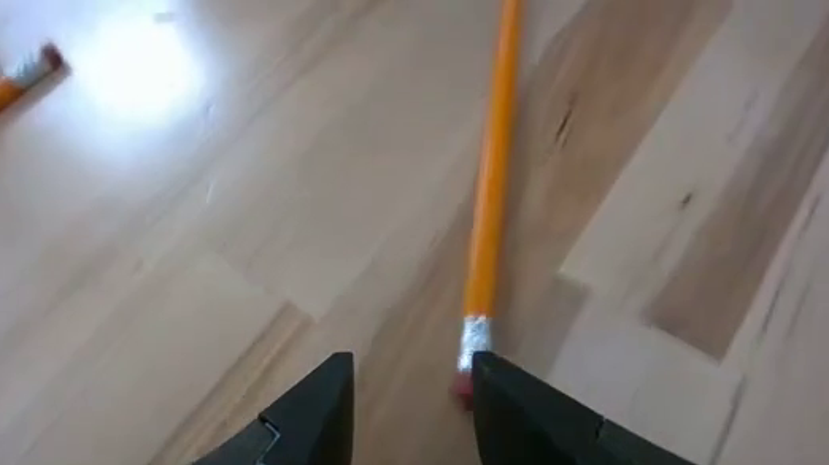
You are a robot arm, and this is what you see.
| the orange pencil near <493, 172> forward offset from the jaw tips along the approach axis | 6.1 centimeters |
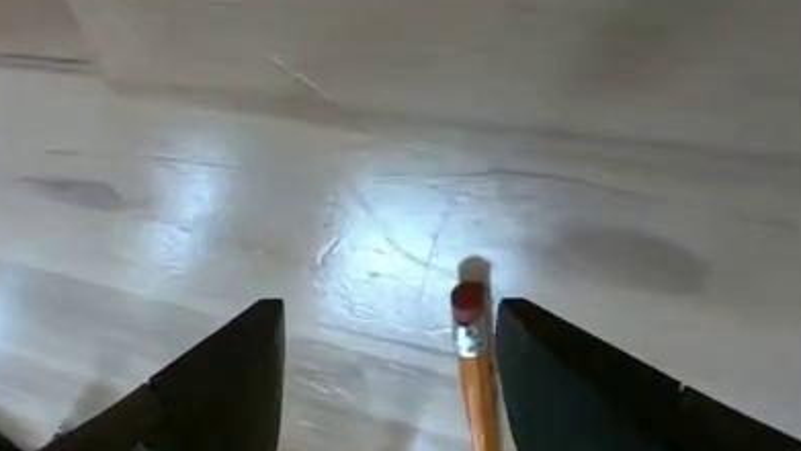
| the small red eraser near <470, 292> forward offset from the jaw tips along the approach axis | 3.5 centimeters |
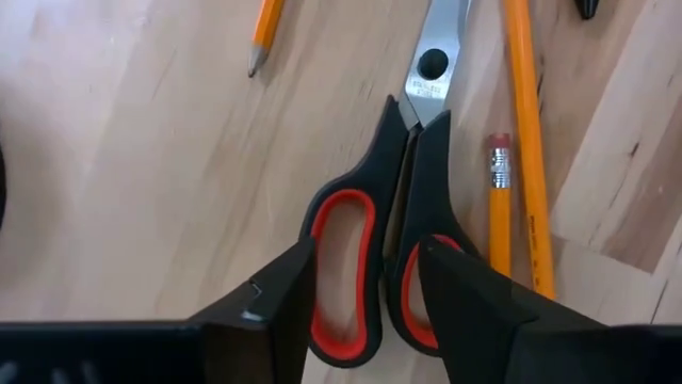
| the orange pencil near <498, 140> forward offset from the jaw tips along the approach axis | 3.4 centimeters |
